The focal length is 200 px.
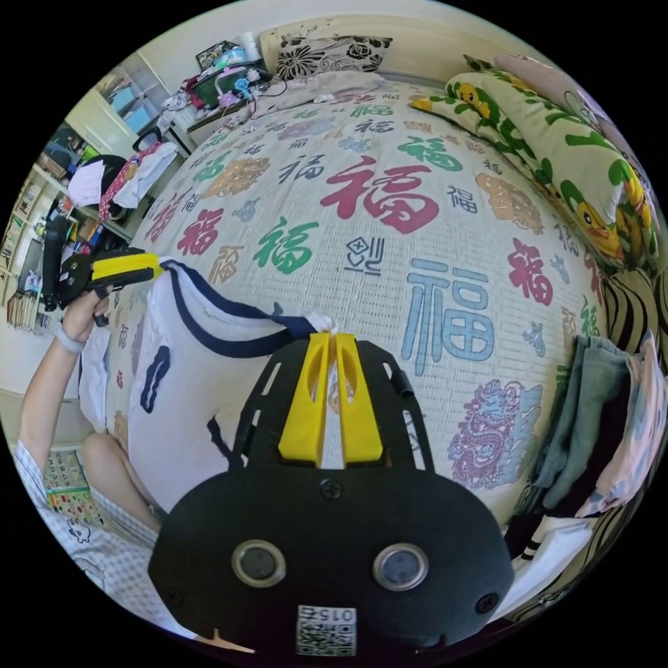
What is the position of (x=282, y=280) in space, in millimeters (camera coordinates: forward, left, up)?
(273, 72, 83)

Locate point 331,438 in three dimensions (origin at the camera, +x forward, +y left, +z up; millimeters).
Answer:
(225, 0, -125)

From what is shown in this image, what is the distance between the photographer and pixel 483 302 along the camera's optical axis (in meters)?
0.23

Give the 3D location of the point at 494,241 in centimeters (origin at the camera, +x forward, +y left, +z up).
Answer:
(23.7, -27.3, 16.0)

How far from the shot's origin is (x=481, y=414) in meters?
0.20

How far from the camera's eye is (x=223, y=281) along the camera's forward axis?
0.968 ft

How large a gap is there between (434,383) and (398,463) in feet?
0.64

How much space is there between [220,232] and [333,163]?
272mm

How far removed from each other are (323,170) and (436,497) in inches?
18.56

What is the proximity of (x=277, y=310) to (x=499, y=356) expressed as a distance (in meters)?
0.32

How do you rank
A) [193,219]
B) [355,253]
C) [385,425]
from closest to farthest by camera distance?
1. [385,425]
2. [355,253]
3. [193,219]

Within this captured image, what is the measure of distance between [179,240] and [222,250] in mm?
180

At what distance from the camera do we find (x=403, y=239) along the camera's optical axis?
25.7 centimetres

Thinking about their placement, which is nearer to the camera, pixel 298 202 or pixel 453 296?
pixel 453 296

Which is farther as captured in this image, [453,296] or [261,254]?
[261,254]

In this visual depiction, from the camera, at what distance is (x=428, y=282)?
0.24 meters

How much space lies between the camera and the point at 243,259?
29.5cm

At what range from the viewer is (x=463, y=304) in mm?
229

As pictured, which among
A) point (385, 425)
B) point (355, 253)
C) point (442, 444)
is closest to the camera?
point (385, 425)

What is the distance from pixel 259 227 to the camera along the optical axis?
30.4cm

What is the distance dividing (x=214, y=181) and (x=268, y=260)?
39.9 cm

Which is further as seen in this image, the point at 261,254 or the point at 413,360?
the point at 261,254

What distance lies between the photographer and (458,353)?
220 millimetres
